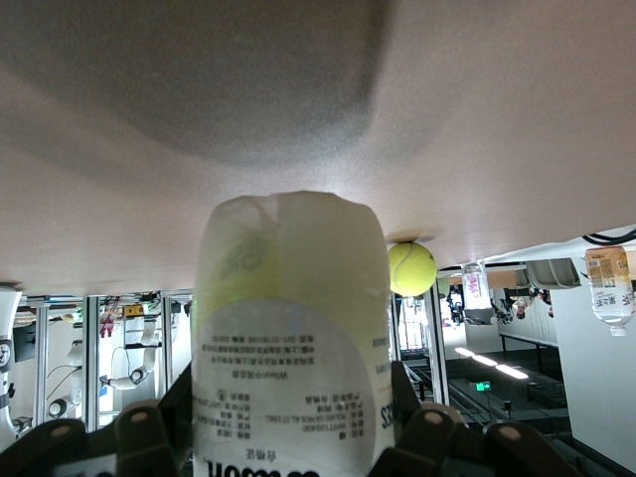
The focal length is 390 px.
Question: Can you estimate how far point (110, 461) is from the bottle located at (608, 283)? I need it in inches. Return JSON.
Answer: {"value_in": 44.8}

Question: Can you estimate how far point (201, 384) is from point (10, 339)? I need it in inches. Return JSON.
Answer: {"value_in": 31.1}

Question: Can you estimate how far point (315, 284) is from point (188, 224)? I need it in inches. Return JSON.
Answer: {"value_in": 7.6}

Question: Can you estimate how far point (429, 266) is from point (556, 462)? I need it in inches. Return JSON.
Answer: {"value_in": 14.9}

